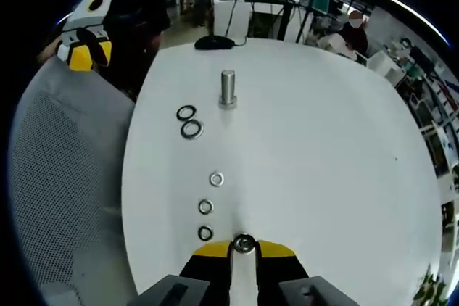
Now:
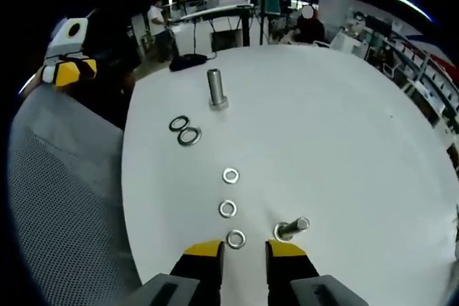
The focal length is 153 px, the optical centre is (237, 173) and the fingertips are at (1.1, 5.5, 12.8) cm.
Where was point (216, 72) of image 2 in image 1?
[231, 75]
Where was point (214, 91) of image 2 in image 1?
[225, 91]
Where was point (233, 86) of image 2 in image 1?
[247, 83]
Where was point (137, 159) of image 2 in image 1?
[142, 138]
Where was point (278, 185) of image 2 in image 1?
[255, 199]
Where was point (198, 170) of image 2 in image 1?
[191, 166]
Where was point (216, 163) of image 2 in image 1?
[208, 163]
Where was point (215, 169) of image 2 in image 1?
[206, 169]
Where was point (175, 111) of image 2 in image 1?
[186, 98]
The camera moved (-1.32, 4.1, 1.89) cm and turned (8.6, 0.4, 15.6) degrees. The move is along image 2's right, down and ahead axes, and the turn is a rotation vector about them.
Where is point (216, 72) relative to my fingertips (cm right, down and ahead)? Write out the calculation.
Same point in image 1: (231, 75)
Lens distortion: too large to triangulate
Depth ≈ 17.7 cm
Right of the camera ≈ -3.0 cm
Down from the camera ≈ -13.9 cm
Offset = (right, down, depth) − fingertips = (-3.0, -13.9, 17.7) − (1.1, 5.5, 12.8) = (-4.1, -19.4, 4.9) cm
Between the fingers? no
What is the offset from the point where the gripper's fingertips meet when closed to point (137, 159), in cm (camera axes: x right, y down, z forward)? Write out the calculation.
Same point in image 1: (142, 138)
Lens distortion: significant, but it mostly cancels in the depth
Corrected for the turn = (142, 138) rotated by (-8.6, -0.4, -15.6) degrees = (139, 188)
Parallax in y = 188 − 159 = 29 px
Pixels from centre = 188 − 173 = 15 px
Depth = (focal length × move down − pixels from centre × move ahead) ÷ parallax = (153 × 4.1 − 15 × 1.89) ÷ 29 = (627.3 − 28.35) ÷ 29 = 598.95 ÷ 29 = 20.7 cm
Right of the camera ≈ -16.1 cm
Down from the camera ≈ -2.3 cm
Offset = (right, down, depth) − fingertips = (-16.1, -2.3, 20.7) − (1.1, 5.5, 12.8) = (-17.2, -7.8, 7.9) cm
Between the fingers? no
